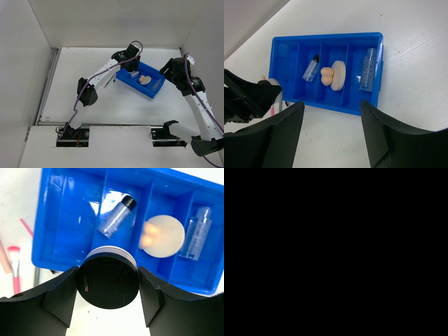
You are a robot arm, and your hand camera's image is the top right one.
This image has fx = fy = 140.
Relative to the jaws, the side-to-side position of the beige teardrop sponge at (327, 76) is 0.02m left.
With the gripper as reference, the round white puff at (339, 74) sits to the right.
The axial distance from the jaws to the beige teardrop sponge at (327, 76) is 0.20m.
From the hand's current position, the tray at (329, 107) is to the left.
